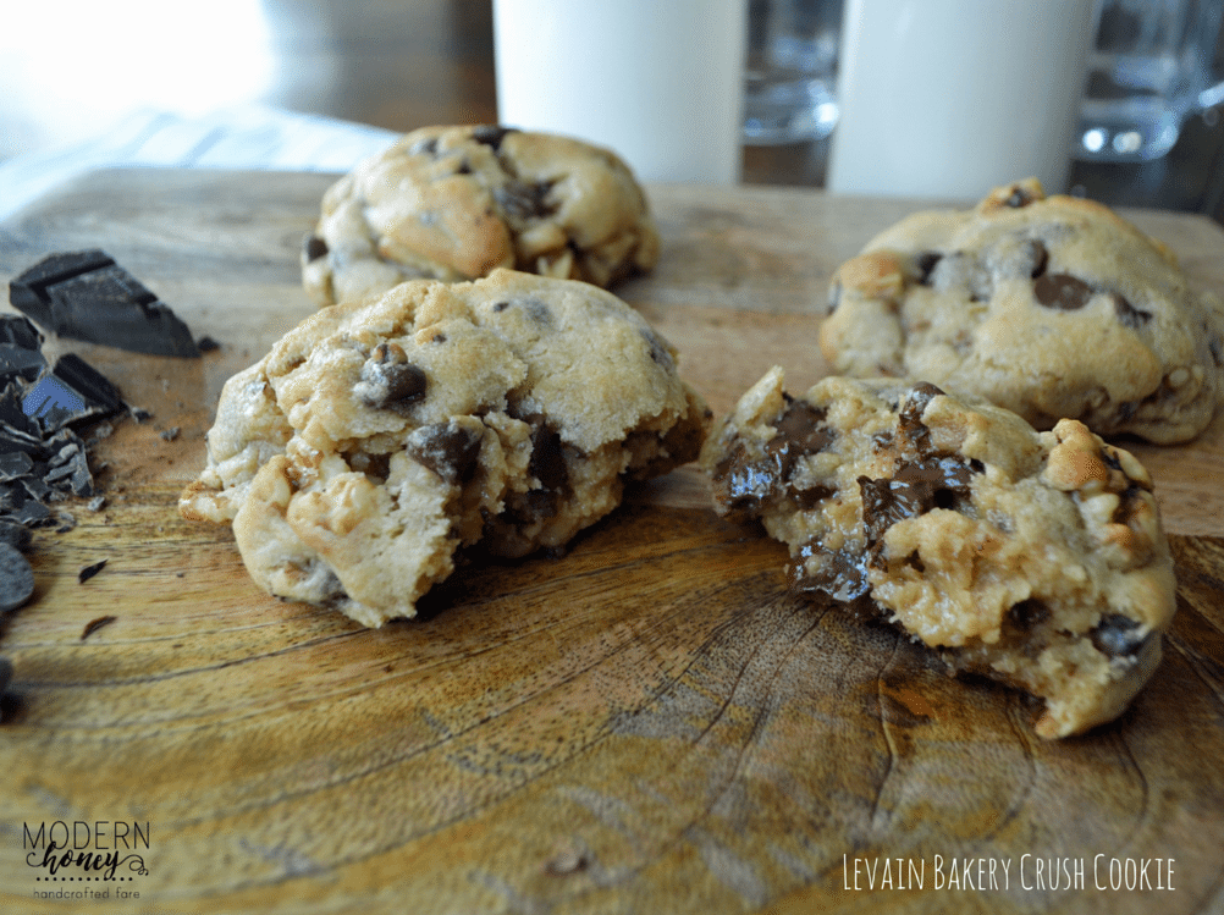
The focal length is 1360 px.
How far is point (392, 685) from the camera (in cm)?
20.0
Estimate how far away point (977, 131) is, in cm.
35.9
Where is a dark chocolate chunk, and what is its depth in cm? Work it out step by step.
Pixel: (99, 306)
Edge pixels: (18, 276), (197, 347)
Span in the image = sqrt((197 - 18)**2 + (347 - 276)**2) = 193 px
Physical span ~ 3.9 cm
Depth = focal length * physical span / span in the image = 1360 * 3.9 / 193 = 27.5 cm
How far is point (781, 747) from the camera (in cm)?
19.2
